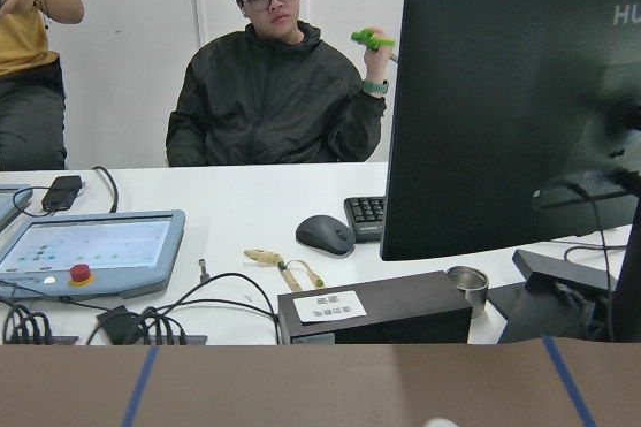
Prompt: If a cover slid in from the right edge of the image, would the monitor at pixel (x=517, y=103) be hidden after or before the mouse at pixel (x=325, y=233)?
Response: Before.

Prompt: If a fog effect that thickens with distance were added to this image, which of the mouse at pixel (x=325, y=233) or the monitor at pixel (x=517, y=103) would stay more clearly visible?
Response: The monitor.

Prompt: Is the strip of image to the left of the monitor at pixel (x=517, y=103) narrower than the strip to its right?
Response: No.

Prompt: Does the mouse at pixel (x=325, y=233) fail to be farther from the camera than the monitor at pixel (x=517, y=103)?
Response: No.

